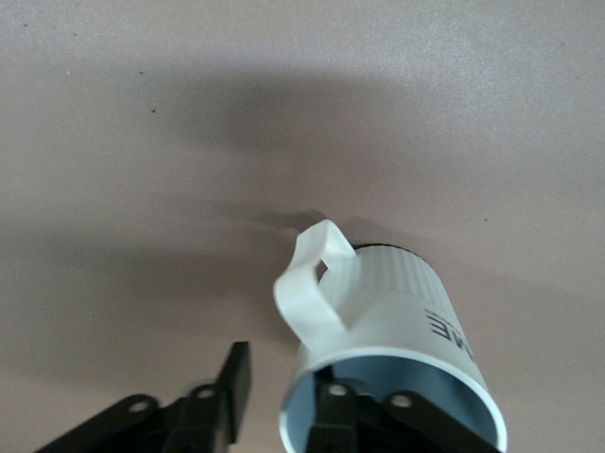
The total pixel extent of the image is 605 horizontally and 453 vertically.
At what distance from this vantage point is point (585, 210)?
190 millimetres

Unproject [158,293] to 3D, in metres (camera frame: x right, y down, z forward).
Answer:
(-0.100, 0.044, 0.248)

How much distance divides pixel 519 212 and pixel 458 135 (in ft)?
0.180

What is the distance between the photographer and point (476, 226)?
0.661 ft

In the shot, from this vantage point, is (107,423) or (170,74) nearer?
(107,423)

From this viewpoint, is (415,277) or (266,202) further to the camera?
(266,202)

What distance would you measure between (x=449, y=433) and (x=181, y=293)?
0.638 ft

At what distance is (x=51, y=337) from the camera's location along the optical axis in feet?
0.914

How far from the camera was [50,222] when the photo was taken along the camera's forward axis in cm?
23.9

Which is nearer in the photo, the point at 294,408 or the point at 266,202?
the point at 294,408

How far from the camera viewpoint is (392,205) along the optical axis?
204 millimetres

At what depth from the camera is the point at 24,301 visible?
0.882 feet

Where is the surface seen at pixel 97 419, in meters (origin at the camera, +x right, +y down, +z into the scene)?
(-0.059, 0.055, 0.103)

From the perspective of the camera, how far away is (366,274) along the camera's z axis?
0.184m

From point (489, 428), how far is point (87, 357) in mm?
280

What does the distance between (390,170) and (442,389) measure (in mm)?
112

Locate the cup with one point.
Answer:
(397, 349)

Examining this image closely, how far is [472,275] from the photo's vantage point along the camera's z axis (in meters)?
0.212
